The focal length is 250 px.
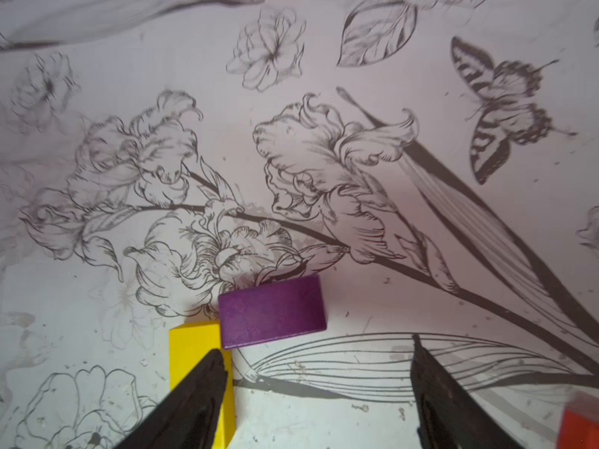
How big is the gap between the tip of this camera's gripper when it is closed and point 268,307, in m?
0.055

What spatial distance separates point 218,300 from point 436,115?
175mm

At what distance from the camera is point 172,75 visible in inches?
7.59

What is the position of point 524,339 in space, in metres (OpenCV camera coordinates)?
(0.129, 0.061, 0.136)

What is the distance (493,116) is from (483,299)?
109 mm

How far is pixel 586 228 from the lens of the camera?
13.8 centimetres

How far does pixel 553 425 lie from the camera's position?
0.422 ft

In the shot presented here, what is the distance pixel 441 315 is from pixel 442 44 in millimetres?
169

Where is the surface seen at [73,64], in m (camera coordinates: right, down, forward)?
(-0.174, -0.116, 0.206)

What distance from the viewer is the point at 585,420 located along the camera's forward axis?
0.393 ft

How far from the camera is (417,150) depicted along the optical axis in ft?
0.522

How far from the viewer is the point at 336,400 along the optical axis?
0.481 feet

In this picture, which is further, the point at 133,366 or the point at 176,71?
the point at 176,71

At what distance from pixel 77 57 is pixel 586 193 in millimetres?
368

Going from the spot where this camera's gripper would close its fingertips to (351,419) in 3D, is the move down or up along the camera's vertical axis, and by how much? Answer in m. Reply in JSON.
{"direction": "down", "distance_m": 0.055}

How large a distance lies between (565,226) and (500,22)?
0.443 ft

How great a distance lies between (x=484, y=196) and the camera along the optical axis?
0.149 m

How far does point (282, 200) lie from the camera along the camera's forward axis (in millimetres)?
168

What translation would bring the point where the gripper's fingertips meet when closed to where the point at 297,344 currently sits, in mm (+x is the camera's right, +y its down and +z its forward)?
(-8, 18, 58)

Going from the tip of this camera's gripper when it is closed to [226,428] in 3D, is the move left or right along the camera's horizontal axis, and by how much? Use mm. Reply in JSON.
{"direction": "left", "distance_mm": 47}

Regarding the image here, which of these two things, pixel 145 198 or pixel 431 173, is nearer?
pixel 431 173

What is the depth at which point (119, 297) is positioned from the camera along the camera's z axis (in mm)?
174

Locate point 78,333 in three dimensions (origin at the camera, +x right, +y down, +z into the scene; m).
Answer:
(-0.142, 0.066, 0.175)

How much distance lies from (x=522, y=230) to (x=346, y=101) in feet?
0.440

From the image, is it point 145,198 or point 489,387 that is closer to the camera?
point 489,387
